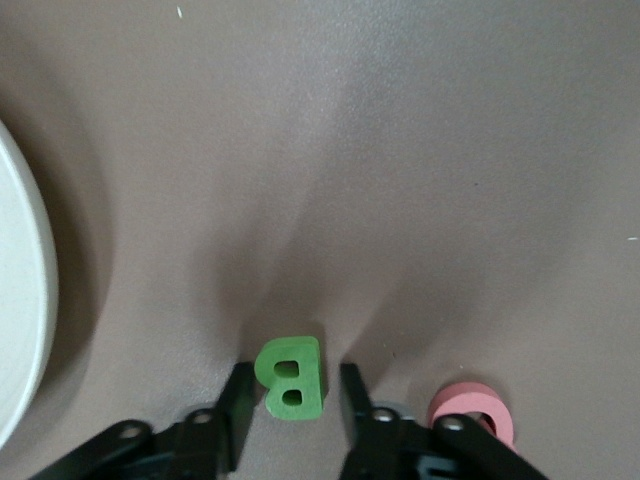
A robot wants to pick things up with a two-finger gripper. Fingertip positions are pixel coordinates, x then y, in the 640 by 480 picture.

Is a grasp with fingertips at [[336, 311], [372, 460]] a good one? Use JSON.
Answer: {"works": false, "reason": "misses"}

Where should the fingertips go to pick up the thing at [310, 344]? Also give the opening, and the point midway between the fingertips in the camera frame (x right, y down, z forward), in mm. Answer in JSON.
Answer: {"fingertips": [[232, 373], [347, 372]], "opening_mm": 46, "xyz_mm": [-13, 53, 154]}

